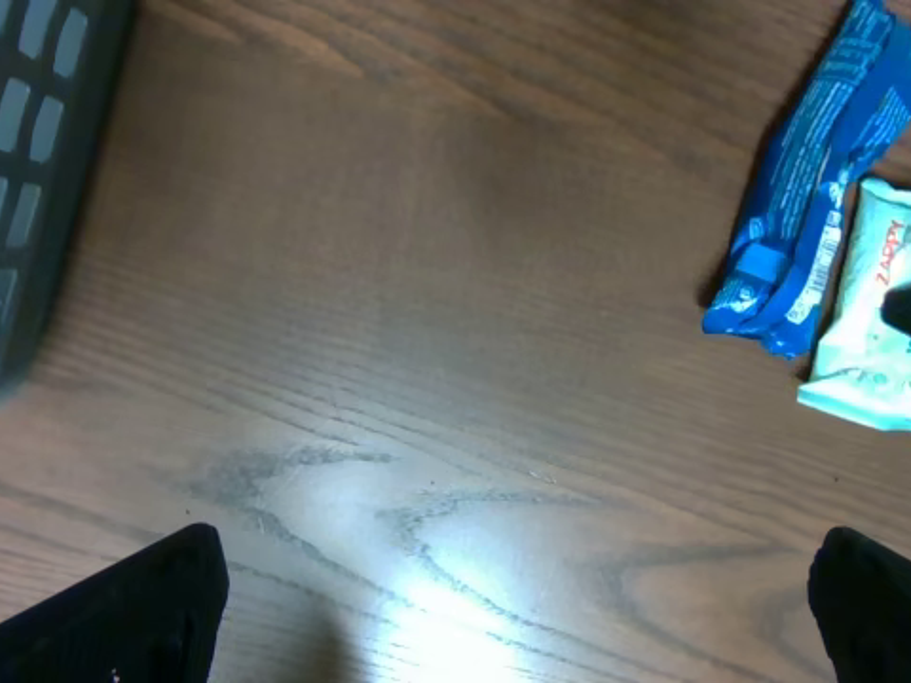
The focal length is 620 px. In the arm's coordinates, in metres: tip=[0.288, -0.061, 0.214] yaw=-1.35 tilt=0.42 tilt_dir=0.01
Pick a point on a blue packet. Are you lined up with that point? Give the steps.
Blue packet: at (879, 73)
Going straight down, the gripper lands at: (472, 386)
Gap right in the image ≈ 0.194 m
Gap up in the image ≈ 0.156 m
Image right, in the arm's axes = (cos(yaw), sin(yaw)) = (cos(-1.35), sin(-1.35)) = (0.219, -0.976)
Image up, in the arm's axes = (-sin(yaw), cos(yaw)) = (0.976, 0.219)
Move = gap right × image right + gap up × image up = 0.194 × (0.219, -0.976) + 0.156 × (0.976, 0.219) = (0.195, -0.155) m
Goal = tip + move = (0.288, -0.061) + (0.195, -0.155) = (0.483, -0.216) m
Length of the move = √(0.195² + (-0.155)²) = 0.249 m
Lined up (within 0.02 m)? 0.249 ≥ 0.02, so no
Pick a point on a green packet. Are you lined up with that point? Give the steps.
Green packet: at (887, 382)
Going straight down, the gripper lands at: (472, 386)
Gap right in the image ≈ 0.217 m
Gap up in the image ≈ 0.005 m
Image right, in the arm's axes = (cos(yaw), sin(yaw)) = (cos(-1.35), sin(-1.35)) = (0.219, -0.976)
Image up, in the arm's axes = (-sin(yaw), cos(yaw)) = (0.976, 0.219)
Move = gap right × image right + gap up × image up = 0.217 × (0.219, -0.976) + 0.005 × (0.976, 0.219) = (0.052, -0.211) m
Goal = tip + move = (0.288, -0.061) + (0.052, -0.211) = (0.340, -0.272) m
Length of the move = √(0.052² + (-0.211)²) = 0.217 m
Lined up (within 0.02 m)? 0.217 ≥ 0.02, so no
